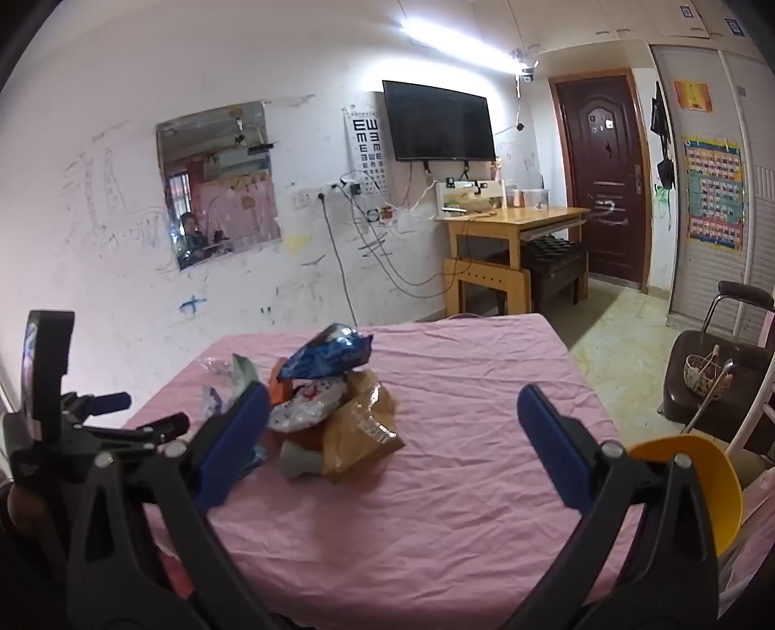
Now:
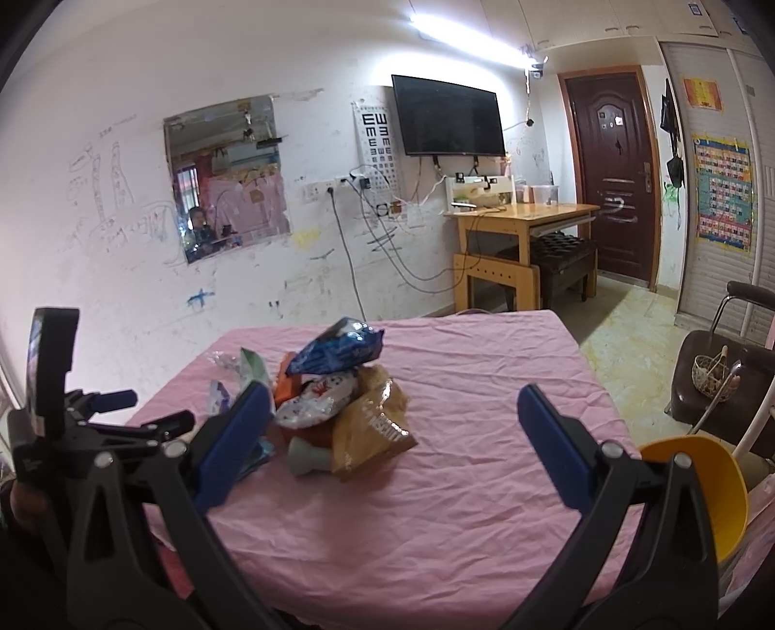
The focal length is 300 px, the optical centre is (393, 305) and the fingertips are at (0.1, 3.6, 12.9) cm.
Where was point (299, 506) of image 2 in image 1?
[291, 508]
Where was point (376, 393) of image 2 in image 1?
[365, 397]
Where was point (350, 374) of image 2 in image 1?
[340, 379]
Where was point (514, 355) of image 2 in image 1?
[502, 359]
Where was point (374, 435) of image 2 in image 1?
[363, 438]
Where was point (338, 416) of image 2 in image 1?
[328, 419]
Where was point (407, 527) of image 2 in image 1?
[397, 527]
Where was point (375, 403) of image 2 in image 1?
[363, 406]
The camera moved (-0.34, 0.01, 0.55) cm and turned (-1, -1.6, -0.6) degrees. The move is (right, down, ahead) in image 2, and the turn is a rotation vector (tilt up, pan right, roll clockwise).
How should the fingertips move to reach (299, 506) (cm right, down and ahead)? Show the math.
Same point in image 1: (291, 508)
Lens distortion: too large to triangulate
Depth ≈ 18.0 cm
Right of the camera ≈ -7.1 cm
Down from the camera ≈ 15.2 cm
From the fingertips = (right, down, depth) − fingertips = (-7.1, 15.2, 18.0) − (0.1, 3.6, 12.9) = (-7.2, 11.6, 5.1) cm
Between the fingers? no
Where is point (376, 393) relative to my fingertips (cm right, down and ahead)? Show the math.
Same point in image 1: (365, 397)
Lens distortion: small
Without the rotation = (365, 397) rotated by (1, 1.6, 0.6) degrees = (373, 391)
Shift in x = 373 − 376 = -3 px, too small to triangulate
Depth ≈ 22.5 cm
Right of the camera ≈ -1.3 cm
Down from the camera ≈ 6.8 cm
From the fingertips = (right, down, depth) − fingertips = (-1.3, 6.8, 22.5) − (0.1, 3.6, 12.9) = (-1.4, 3.2, 9.6) cm
Between the fingers? no
